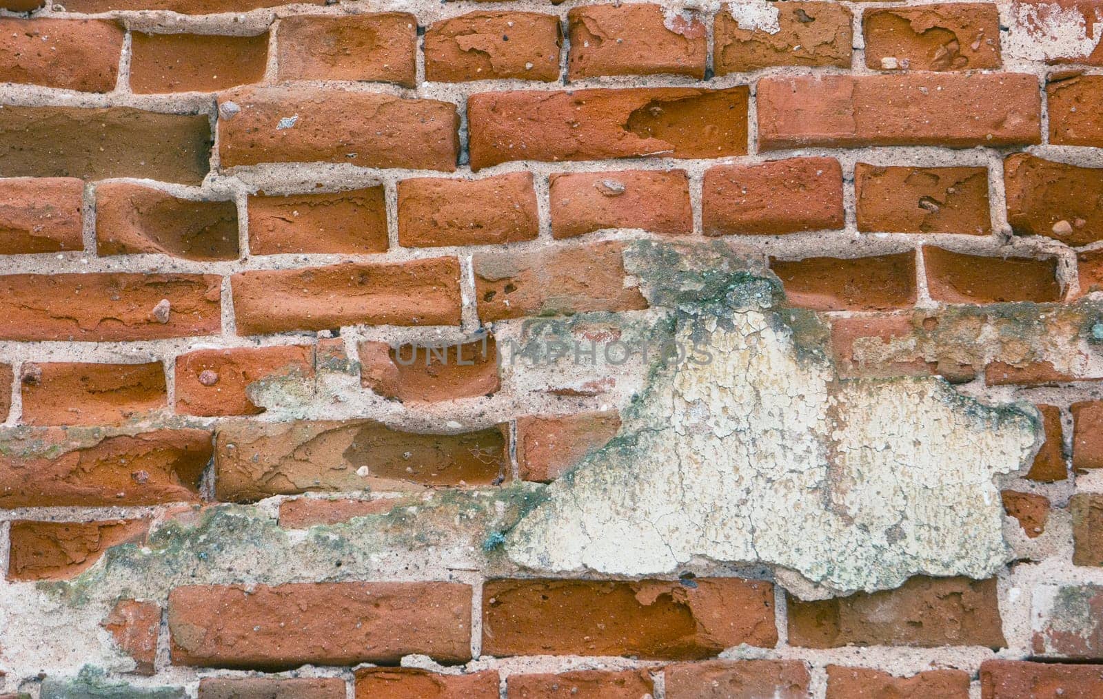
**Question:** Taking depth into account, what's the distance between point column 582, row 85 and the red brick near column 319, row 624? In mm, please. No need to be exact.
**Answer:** 506 mm

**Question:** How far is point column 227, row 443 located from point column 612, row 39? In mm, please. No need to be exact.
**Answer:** 475 mm

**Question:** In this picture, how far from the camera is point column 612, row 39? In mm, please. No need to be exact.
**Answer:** 1081 mm

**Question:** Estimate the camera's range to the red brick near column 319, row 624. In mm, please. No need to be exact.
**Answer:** 1041 mm

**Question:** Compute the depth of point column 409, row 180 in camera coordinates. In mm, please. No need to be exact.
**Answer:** 1079 mm

